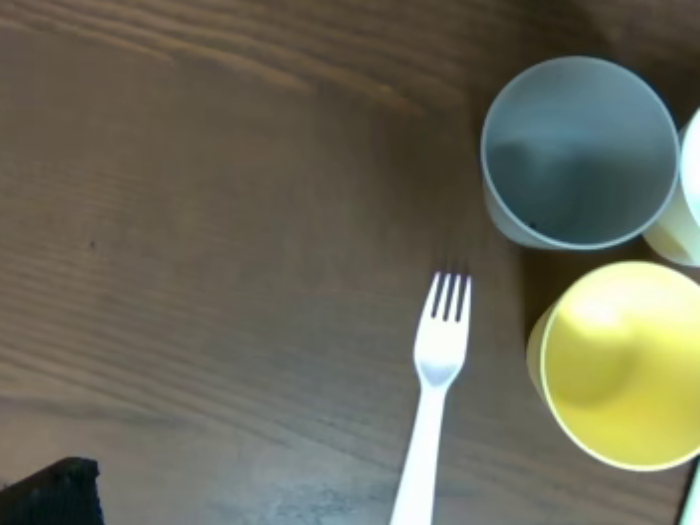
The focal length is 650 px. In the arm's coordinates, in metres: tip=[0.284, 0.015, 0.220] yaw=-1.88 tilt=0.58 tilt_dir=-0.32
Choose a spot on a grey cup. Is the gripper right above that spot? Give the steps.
Grey cup: at (577, 154)
Going straight down, the gripper lands at: (397, 389)
Error right in the picture ≈ 0.088 m
Error up in the picture ≈ 0.116 m
Picture right, in the arm's axes = (cos(yaw), sin(yaw)) = (cos(-1.88), sin(-1.88)) = (-0.304, -0.953)
Picture up, in the arm's axes = (-sin(yaw), cos(yaw)) = (0.953, -0.304)
Move = error right · picture right + error up · picture up = 0.088 · (-0.304, -0.953) + 0.116 · (0.953, -0.304) = (0.084, -0.119) m
New position = tip + move = (0.284, 0.015) + (0.084, -0.119) = (0.368, -0.104) m
Length of the move = √(0.084² + (-0.119)²) = 0.146 m
Lined up (within 0.02 m)? 0.146 ≥ 0.02, so no
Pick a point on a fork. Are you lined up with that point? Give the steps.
Fork: at (427, 434)
Going straight down, the gripper lands at: (397, 389)
Error right in the picture ≈ 0.014 m
Error up in the picture ≈ -0.022 m
Picture right, in the arm's axes = (cos(yaw), sin(yaw)) = (cos(-1.88), sin(-1.88)) = (-0.304, -0.953)
Picture up, in the arm's axes = (-sin(yaw), cos(yaw)) = (0.953, -0.304)
Move = error right · picture right + error up · picture up = 0.014 · (-0.304, -0.953) + (-0.022) · (0.953, -0.304) = (-0.025, -0.007) m
New position = tip + move = (0.284, 0.015) + (-0.025, -0.007) = (0.259, 0.008) m
Length of the move = √((-0.025)² + (-0.007)²) = 0.026 m
Lined up (within 0.02 m)? 0.026 ≥ 0.02, so no
